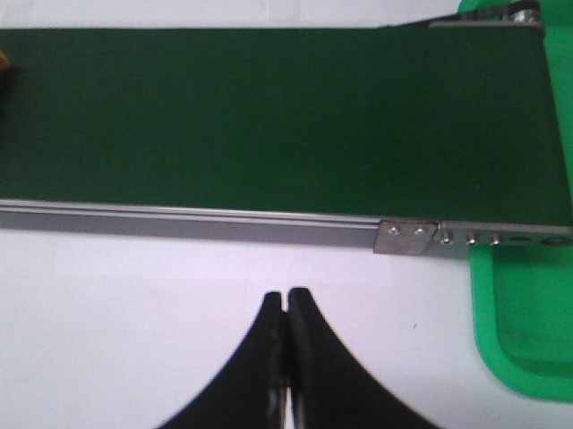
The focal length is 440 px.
how far is the spot at pixel (546, 308) from the spot at pixel (485, 77) in real life
In cm, please. Return JSON. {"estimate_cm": 16.2}
Say which is nearer to the lens: the spot at pixel (122, 25) or the spot at pixel (546, 308). Return JSON. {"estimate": "spot at pixel (546, 308)"}
how far between the spot at pixel (440, 290) and the spot at pixel (399, 35)
In cm, please. Return JSON. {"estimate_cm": 18.5}
